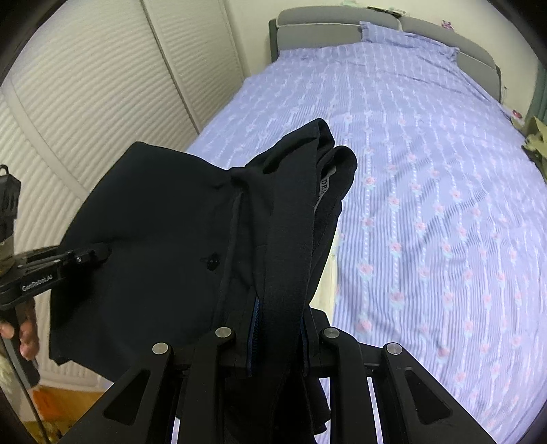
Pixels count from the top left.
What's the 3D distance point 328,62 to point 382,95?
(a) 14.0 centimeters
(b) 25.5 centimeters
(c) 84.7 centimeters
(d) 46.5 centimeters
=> d
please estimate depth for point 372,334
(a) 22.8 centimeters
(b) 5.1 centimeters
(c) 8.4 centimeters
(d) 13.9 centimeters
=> a
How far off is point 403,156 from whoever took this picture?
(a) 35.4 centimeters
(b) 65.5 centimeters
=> a
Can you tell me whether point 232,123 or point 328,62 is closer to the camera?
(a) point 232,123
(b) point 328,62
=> a
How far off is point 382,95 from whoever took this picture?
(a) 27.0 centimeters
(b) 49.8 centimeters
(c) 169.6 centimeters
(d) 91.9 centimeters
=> b
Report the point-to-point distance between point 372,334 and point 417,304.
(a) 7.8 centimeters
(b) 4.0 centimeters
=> a
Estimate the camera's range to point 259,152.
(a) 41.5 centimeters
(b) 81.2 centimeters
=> a
